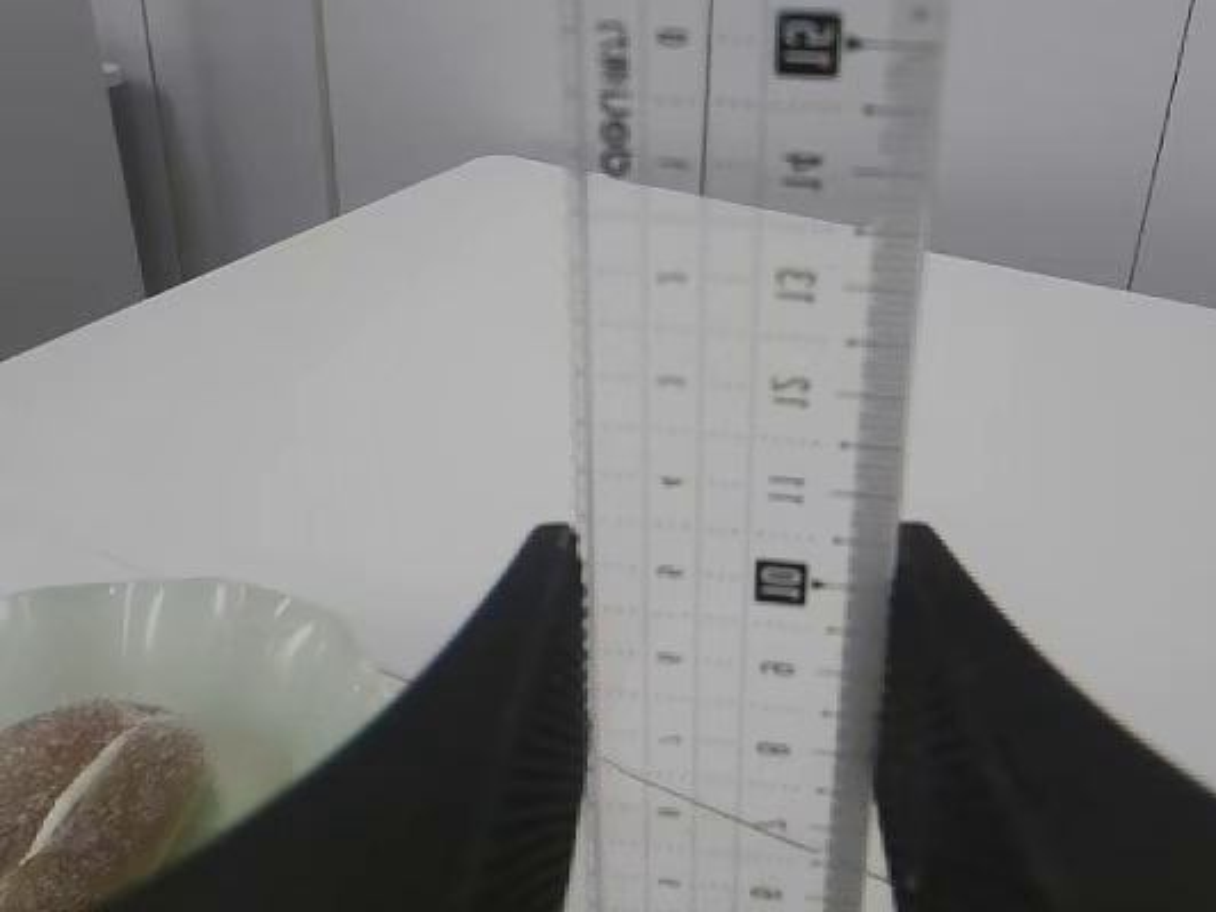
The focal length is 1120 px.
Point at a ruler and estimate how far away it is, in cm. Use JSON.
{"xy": [755, 110], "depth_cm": 9.0}
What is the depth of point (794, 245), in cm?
9.5
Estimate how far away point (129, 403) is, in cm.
66.7
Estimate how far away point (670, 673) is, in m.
0.11
